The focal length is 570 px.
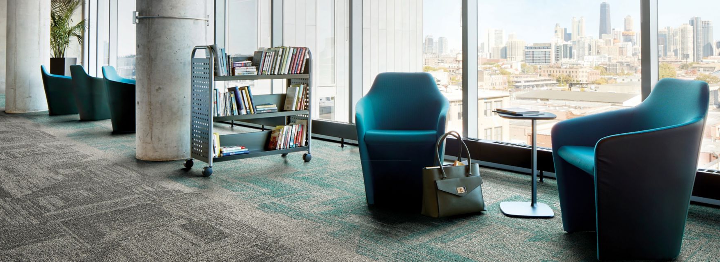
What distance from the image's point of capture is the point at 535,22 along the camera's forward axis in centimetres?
470

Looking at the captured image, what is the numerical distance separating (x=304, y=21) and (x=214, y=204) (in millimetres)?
4164

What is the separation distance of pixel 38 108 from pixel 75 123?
1949mm

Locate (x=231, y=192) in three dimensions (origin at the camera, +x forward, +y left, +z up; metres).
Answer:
(3.95, 0.88, -0.42)

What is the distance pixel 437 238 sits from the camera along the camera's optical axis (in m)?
2.89

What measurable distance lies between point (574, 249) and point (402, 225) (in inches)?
35.1

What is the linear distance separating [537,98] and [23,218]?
375 centimetres

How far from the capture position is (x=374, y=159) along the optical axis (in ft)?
11.5

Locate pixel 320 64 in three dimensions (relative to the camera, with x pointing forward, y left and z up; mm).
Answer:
(7090, 488, 826)

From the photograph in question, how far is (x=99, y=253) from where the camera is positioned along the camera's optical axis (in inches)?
104

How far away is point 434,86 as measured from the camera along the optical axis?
3981mm

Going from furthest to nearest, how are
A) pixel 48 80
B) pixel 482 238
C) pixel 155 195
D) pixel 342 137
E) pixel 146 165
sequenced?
pixel 48 80 > pixel 342 137 > pixel 146 165 > pixel 155 195 > pixel 482 238

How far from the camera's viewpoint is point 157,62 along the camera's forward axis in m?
4.93

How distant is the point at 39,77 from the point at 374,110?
24.6ft

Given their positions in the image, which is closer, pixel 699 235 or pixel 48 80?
pixel 699 235

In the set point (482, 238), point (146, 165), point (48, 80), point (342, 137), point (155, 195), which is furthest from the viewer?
point (48, 80)

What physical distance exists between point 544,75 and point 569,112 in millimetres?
387

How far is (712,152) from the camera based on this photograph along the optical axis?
3.76 meters

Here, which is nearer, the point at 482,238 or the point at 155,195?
the point at 482,238

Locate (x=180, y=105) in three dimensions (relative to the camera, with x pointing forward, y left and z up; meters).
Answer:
(5.08, 1.57, 0.22)

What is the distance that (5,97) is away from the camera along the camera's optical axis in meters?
9.13

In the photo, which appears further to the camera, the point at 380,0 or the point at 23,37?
the point at 23,37

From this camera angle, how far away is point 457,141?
16.9 feet
